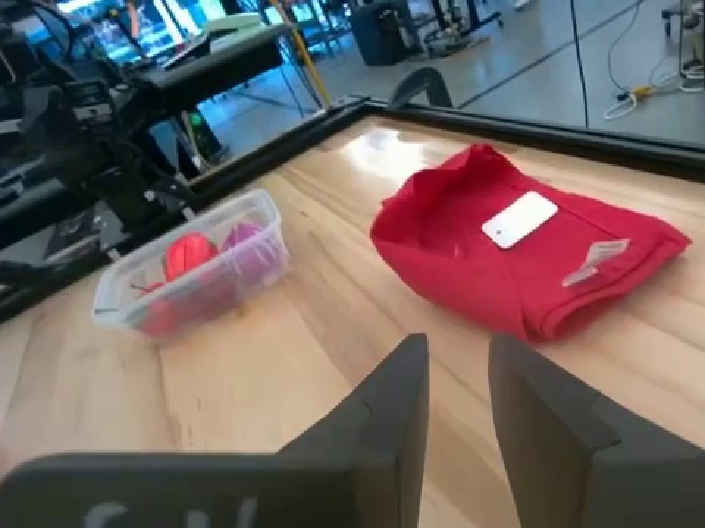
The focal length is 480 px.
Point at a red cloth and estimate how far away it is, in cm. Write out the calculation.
Position in the image: (492, 283)
Edges: (393, 195), (622, 295)
Span in pixels = sqrt((622 - 393)^2 + (295 - 195)^2) = 250 px
Physical span ≈ 16.5 cm
Depth = focal length * physical span / span in pixels = 480 * 16.5 / 250 = 31.7 cm
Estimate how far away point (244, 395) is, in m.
0.328
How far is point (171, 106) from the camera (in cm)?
91.8
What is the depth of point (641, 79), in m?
2.580
